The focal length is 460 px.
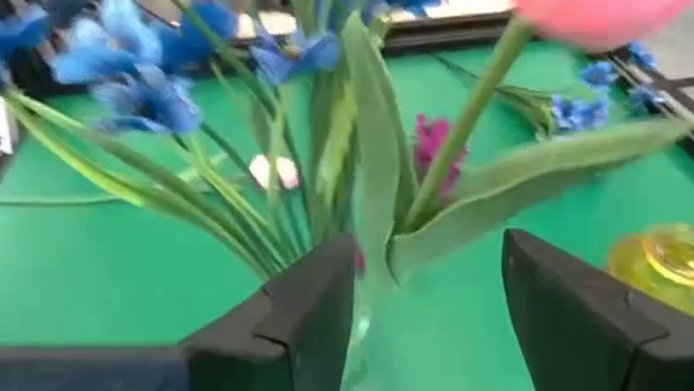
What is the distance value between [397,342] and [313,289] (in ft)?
0.931

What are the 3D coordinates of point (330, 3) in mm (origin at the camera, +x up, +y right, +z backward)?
(69, -6, -162)

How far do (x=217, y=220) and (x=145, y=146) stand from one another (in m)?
0.383

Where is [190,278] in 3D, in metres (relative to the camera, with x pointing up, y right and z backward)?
(-0.068, -0.129, -0.392)

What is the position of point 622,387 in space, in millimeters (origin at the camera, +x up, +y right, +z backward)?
(-26, 37, -59)

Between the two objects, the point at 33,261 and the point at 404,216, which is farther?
the point at 33,261

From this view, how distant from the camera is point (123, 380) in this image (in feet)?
0.118

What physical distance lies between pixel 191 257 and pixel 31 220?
6.70 inches

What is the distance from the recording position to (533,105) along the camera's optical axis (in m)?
0.481

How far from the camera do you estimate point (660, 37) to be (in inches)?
89.57

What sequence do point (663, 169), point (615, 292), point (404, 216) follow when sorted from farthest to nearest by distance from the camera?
point (663, 169) → point (404, 216) → point (615, 292)

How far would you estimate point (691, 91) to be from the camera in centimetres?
195.1

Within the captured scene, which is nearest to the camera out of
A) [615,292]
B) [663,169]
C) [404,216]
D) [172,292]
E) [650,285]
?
[615,292]

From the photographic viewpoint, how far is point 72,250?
0.422 metres

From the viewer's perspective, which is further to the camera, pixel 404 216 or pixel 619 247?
pixel 619 247

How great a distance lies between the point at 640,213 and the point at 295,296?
1.430ft

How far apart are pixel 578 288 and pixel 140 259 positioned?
401mm

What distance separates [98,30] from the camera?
136 mm

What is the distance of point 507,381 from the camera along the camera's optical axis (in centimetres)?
31.3

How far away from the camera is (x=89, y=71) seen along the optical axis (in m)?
0.138

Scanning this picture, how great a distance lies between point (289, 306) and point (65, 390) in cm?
3.6

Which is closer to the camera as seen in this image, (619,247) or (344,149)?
(344,149)

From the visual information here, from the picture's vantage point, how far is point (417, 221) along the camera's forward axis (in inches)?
5.90
